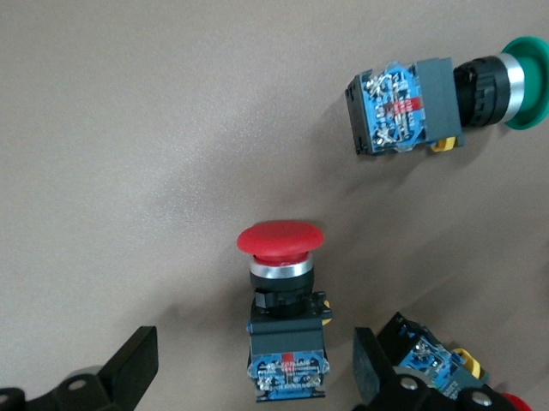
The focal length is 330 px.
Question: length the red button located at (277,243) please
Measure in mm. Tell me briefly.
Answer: The object referred to as the red button located at (277,243) is roughly 36 millimetres long.

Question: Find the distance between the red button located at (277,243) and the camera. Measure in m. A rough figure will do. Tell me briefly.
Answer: In this image, the depth of the red button located at (277,243) is roughly 0.14 metres.

